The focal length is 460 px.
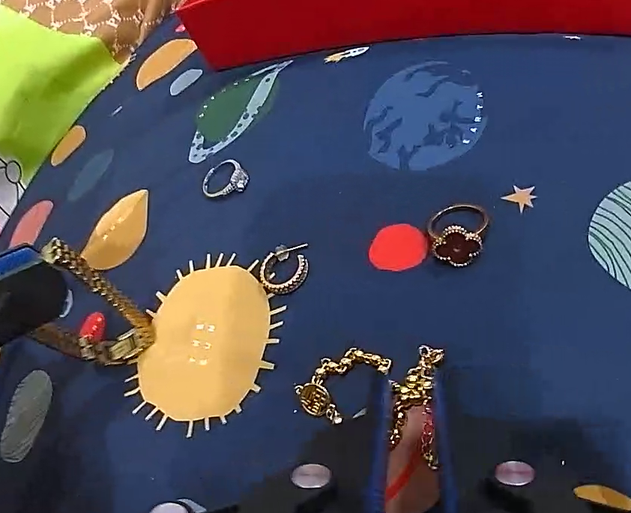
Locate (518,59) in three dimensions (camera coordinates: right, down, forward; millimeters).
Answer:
(83, -86, 172)

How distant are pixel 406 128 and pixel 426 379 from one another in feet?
0.326

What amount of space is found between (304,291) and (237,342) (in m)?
0.029

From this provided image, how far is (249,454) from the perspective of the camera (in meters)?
0.132

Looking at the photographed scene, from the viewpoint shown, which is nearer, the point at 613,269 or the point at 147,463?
the point at 613,269

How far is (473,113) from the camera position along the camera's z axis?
0.545 feet

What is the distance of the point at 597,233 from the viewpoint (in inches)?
4.86

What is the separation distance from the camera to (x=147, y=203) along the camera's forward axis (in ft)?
0.721

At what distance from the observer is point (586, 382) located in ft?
0.341

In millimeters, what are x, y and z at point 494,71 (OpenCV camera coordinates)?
(72, -78, 173)

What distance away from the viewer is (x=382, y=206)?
161 millimetres

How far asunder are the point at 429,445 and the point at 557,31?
183mm

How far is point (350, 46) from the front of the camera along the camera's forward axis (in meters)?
0.219

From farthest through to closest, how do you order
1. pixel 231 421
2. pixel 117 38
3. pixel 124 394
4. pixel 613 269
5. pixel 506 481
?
pixel 117 38, pixel 124 394, pixel 231 421, pixel 613 269, pixel 506 481

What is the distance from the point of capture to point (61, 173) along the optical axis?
0.950 ft

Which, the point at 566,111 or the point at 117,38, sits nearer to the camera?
the point at 566,111

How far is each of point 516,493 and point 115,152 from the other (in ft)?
0.901
